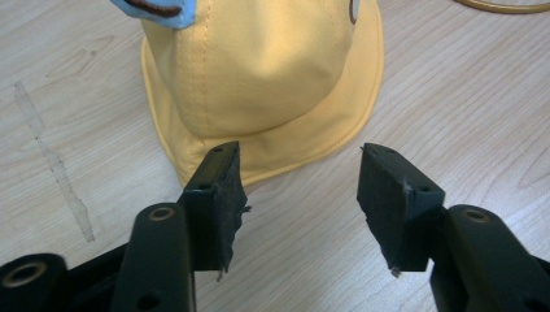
Seen from the camera, the spot at pixel <308, 50> lies at a depth of 5.1in.
Relative to the camera, the spot at pixel <402, 186> sits at a depth of 3.0in.
The scene depth at the spot at pixel <380, 228> is 3.5in.
From the lens, the spot at pixel <46, 230> is about 7.4in away.
The picture puts the spot at pixel <91, 65> at a depth of 9.0in.
From where the picture was taken, the spot at pixel <330, 277> is about 6.7in away.
The spot at pixel <502, 142> lies at roughly 7.4in from the camera.
Measured point to point, the spot at pixel <402, 186> and the spot at pixel <330, 277> are 4.5in apart.
